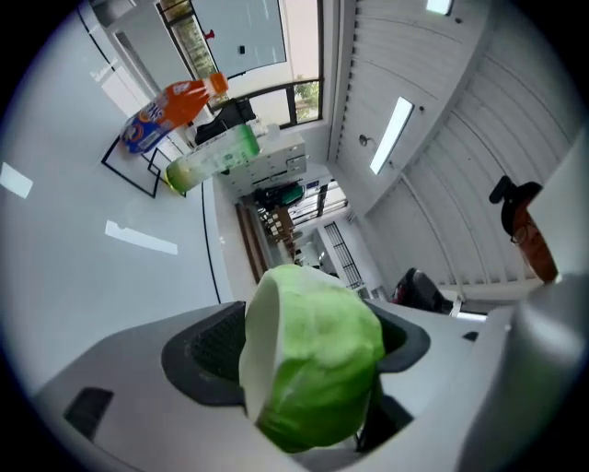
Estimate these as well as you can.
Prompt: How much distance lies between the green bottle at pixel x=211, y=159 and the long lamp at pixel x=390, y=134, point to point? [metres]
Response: approx. 2.01 m

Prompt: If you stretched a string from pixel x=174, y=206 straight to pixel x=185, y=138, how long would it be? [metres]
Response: approx. 2.29 m

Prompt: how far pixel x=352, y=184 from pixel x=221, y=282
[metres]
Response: approx. 3.76 m

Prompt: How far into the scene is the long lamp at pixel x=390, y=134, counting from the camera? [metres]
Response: approx. 1.28 m

